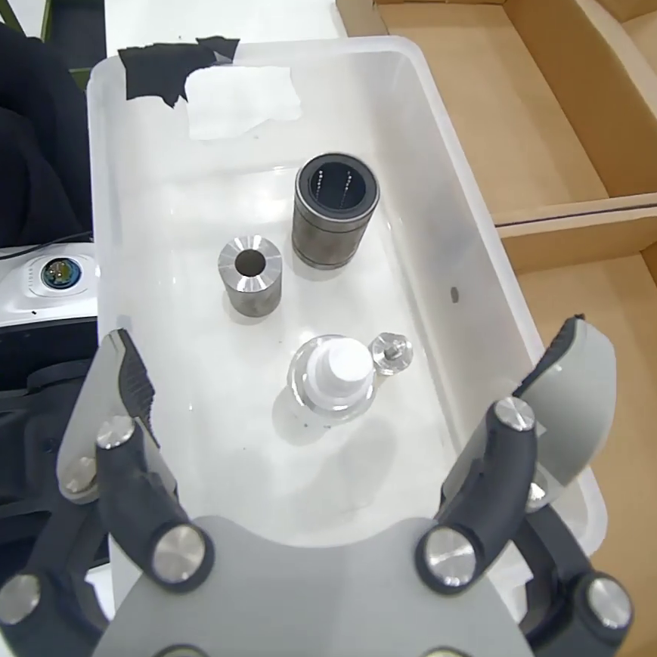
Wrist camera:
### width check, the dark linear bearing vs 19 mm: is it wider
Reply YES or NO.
YES.

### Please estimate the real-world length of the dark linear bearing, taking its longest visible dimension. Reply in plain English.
Maybe 79 mm.

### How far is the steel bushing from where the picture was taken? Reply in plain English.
Somewhere near 231 mm.

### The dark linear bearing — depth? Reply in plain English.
Somewhere near 211 mm.

